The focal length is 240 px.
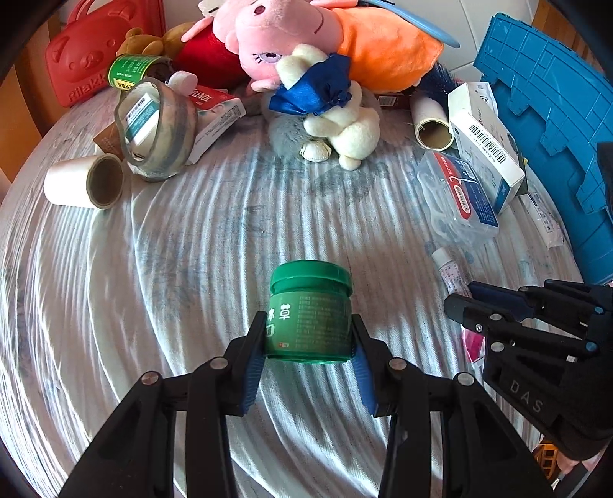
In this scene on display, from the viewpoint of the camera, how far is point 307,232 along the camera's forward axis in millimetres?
151

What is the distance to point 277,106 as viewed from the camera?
14.2 cm

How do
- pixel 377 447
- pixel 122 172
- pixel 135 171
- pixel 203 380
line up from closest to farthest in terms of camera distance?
1. pixel 203 380
2. pixel 377 447
3. pixel 135 171
4. pixel 122 172

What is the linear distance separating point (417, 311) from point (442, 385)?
75 mm

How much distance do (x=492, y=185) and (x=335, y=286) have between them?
160 mm

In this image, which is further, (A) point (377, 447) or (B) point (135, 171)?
(B) point (135, 171)

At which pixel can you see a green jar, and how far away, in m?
(309, 312), 0.093 m

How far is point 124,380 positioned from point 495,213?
343 mm

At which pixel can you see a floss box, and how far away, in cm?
(458, 197), 14.5 cm

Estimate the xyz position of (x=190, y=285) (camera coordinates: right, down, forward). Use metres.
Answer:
(-0.067, 0.016, 0.126)

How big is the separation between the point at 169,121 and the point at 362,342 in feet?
0.577

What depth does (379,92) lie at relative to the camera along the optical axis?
0.192 meters

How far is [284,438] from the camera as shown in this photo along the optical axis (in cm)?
9.5

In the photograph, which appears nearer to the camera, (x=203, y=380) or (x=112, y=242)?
(x=203, y=380)

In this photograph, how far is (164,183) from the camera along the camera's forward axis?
6.16 inches

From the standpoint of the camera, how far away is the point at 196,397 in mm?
57

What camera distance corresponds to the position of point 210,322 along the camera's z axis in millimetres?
119

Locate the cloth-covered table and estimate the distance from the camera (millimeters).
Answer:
(153,249), 132 millimeters

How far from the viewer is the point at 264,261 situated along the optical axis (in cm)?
14.0

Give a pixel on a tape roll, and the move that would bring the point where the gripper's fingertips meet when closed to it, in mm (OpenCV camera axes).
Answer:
(159, 128), offset (-96, -121, -15)

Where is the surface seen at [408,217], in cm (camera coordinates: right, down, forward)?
(8.0, -3.2, 16.9)
